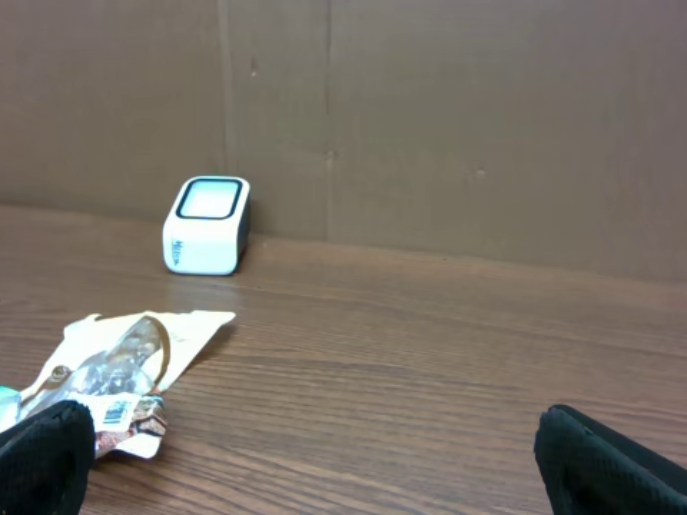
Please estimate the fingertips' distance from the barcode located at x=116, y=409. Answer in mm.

257 mm.

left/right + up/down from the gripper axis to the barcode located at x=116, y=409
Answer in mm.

Left 134 mm, down 148 mm.

